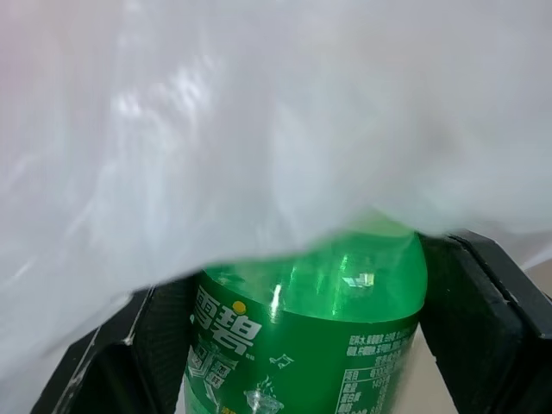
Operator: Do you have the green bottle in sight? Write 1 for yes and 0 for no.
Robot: 1
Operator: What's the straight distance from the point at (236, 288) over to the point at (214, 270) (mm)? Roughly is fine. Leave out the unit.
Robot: 7
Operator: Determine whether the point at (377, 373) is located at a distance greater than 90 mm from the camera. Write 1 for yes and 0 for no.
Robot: 0
